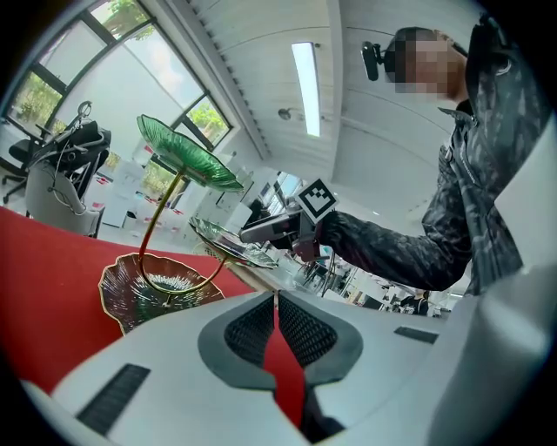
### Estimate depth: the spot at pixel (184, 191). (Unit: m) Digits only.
2.346

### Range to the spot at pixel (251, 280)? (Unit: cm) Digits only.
249.2

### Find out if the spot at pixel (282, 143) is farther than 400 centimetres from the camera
nope

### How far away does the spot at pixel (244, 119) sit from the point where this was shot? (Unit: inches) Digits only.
92.1

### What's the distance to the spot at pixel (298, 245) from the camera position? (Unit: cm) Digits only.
25.8

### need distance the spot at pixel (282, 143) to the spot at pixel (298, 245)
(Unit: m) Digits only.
3.222

